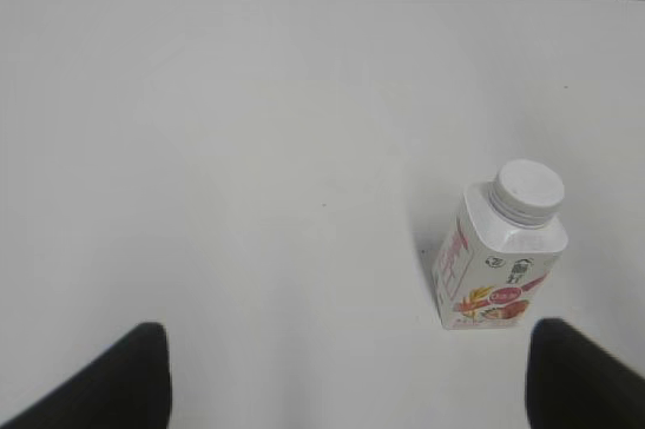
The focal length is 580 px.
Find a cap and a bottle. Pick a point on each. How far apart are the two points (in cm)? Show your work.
Cap: at (526, 189), depth ≈ 33.7 cm
Bottle: at (505, 242), depth ≈ 34.3 cm
Difference across the image ≈ 3.3 cm
Depth difference = 34.3 - 33.7 = 0.6 cm
Total distance = √(difference across the image² + depth difference²) = √(3.3² + 0.6²) = 3.4 cm
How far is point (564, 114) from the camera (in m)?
0.586
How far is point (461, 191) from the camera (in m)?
0.500
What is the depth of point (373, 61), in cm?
61.9
